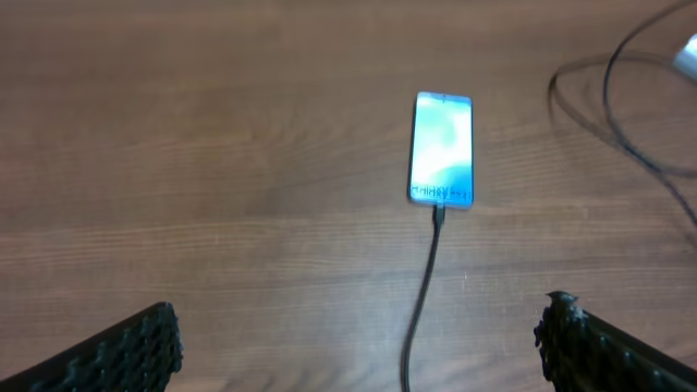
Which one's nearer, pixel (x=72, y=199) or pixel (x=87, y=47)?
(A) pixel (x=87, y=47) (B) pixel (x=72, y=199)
(B) pixel (x=72, y=199)
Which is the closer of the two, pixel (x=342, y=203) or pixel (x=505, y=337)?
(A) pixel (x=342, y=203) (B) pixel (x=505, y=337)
(B) pixel (x=505, y=337)
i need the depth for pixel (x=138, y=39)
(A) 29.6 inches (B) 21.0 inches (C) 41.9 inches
(B) 21.0 inches
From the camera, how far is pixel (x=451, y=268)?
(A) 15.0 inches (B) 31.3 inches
(A) 15.0 inches
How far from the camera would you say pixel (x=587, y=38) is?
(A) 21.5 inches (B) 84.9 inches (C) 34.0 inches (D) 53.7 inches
(A) 21.5 inches
